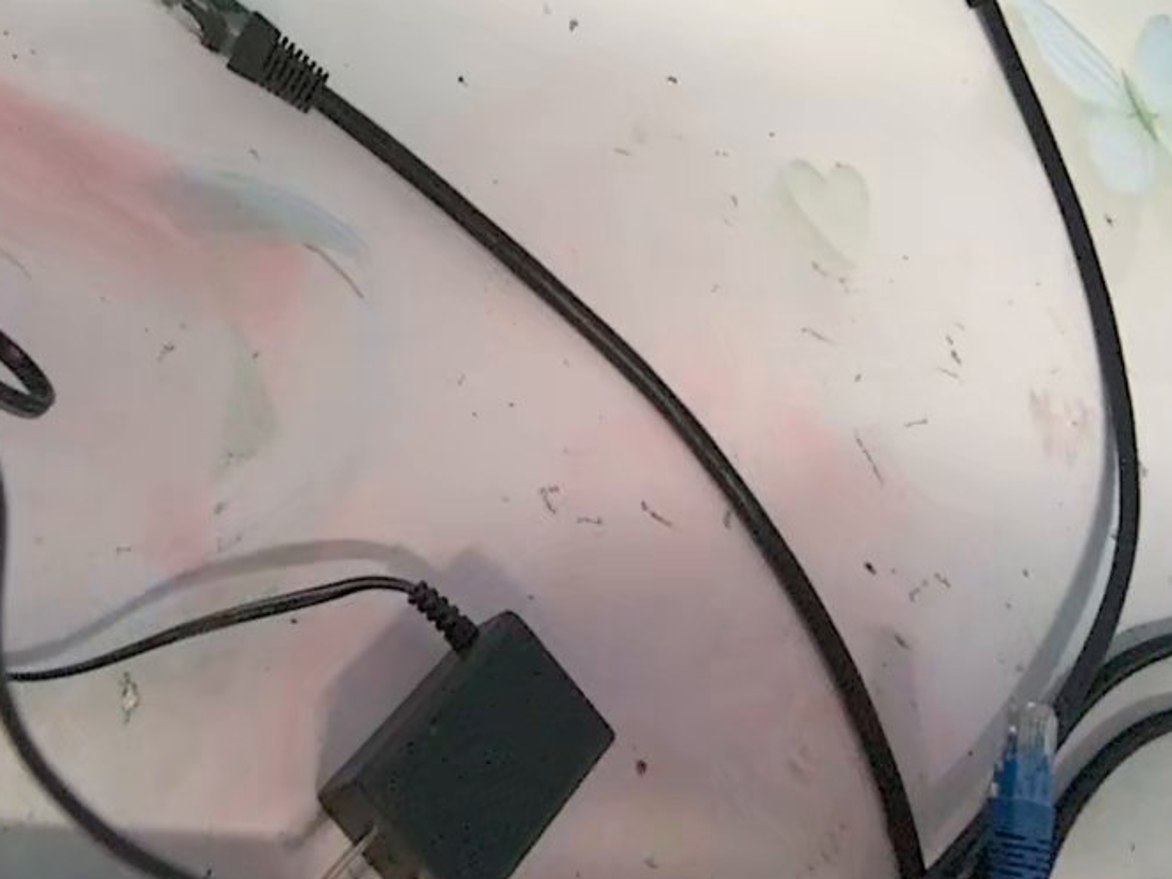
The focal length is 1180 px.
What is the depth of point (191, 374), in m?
0.263
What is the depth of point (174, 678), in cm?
24.0
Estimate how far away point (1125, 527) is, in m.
0.375
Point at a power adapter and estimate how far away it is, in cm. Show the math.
Pixel: (453, 791)
Edges: (383, 725), (527, 850)
Apparent span = √((527 − 383)² + (850 − 725)²) = 191 px
Actual span ≈ 3.7 cm
Distance from the camera = focal length × actual span / apparent span = 1180 × 3.7 / 191 = 22.9 cm
